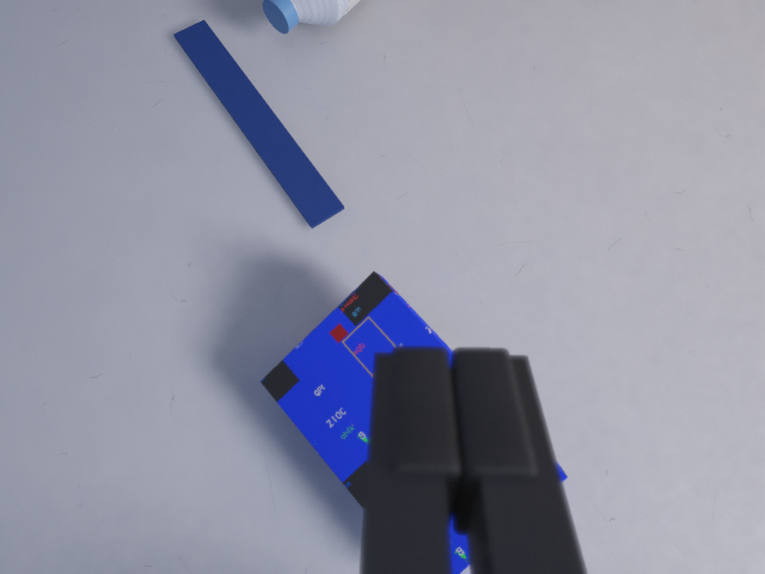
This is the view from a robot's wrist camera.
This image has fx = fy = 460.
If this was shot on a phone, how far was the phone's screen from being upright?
72 degrees
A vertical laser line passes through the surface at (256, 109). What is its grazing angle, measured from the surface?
90 degrees
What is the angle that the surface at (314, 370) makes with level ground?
17 degrees
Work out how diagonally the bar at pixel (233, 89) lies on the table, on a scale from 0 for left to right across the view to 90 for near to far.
55 degrees
